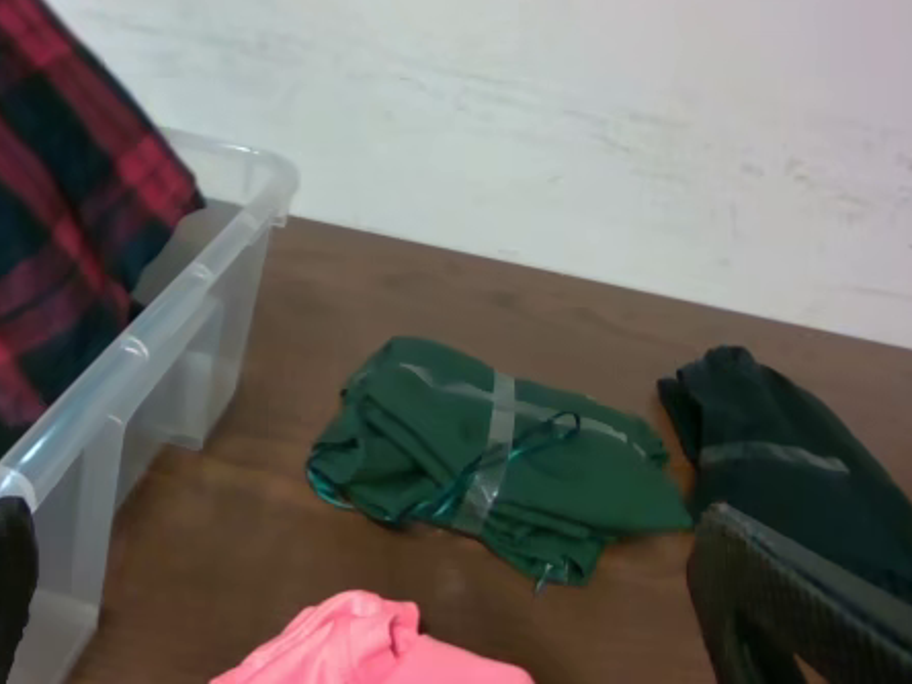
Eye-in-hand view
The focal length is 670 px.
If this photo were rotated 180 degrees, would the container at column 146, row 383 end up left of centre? no
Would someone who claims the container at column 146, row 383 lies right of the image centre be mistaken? yes
